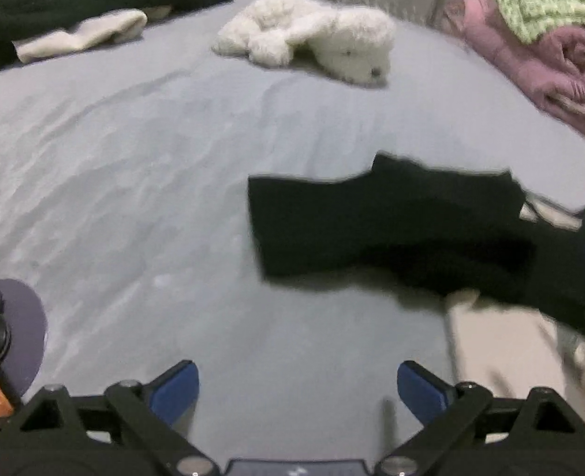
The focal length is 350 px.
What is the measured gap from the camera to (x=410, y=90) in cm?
48.8

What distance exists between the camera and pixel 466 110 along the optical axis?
487 mm

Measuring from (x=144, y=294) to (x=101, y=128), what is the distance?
20.1cm

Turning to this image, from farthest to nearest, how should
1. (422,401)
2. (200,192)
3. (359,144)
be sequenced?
(359,144), (200,192), (422,401)

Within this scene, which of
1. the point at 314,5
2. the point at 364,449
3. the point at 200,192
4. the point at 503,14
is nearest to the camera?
the point at 364,449

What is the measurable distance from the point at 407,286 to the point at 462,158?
0.224 metres

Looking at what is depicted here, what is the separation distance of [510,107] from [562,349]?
0.606 metres

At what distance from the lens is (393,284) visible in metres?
0.211

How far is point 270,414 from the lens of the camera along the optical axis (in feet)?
0.477

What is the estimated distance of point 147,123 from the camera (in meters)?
0.300

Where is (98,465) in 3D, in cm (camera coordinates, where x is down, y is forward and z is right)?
(4.3, 5.0, -3.9)

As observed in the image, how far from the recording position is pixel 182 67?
16.28 inches

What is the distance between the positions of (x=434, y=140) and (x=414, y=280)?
0.772 ft

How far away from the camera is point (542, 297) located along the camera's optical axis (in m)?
0.201

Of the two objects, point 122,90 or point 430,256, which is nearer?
point 430,256

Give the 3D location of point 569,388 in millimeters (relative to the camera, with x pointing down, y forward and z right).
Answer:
(97, 170, 195)

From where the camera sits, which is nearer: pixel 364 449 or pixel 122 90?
pixel 364 449

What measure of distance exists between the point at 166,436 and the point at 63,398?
37mm

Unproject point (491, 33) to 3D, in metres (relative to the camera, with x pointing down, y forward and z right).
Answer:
(-0.727, 0.906, 0.666)

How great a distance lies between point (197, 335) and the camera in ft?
0.549

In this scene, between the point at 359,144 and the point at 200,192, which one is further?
the point at 359,144

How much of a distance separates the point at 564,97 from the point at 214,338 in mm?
1007

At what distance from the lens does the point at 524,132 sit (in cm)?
50.8
